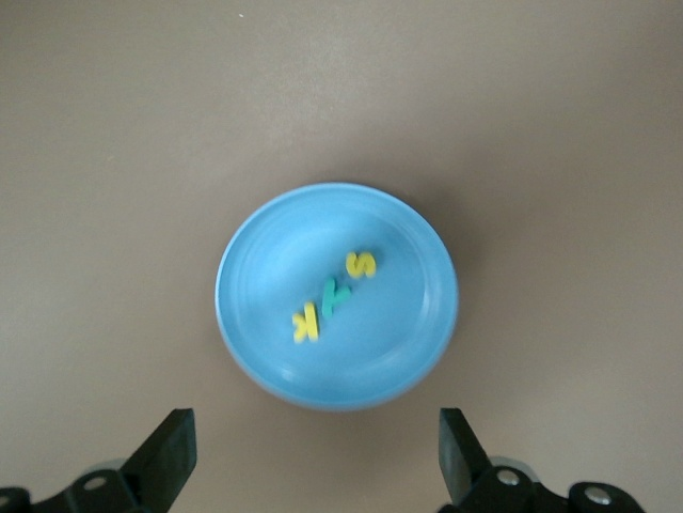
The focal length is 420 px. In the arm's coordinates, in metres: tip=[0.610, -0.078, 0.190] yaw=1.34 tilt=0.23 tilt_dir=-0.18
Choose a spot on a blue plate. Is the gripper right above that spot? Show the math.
Blue plate: at (385, 328)
Going straight down, the gripper lands at: (329, 263)
Gap right in the picture ≈ 0.048 m
Gap up in the picture ≈ -0.060 m
Picture right, in the arm's axes = (cos(yaw), sin(yaw)) = (cos(1.34), sin(1.34)) = (0.229, 0.973)
Picture up, in the arm's axes = (-sin(yaw), cos(yaw)) = (-0.973, 0.229)
Move = gap right × picture right + gap up × picture up = 0.048 × (0.229, 0.973) + (-0.060) × (-0.973, 0.229) = (0.069, 0.033) m
Goal = tip + move = (0.610, -0.078) + (0.069, 0.033) = (0.679, -0.045) m
Distance to move = √(0.069² + 0.033²) = 0.076 m
Lined up (within 0.02 m)? 0.076 ≥ 0.02, so no
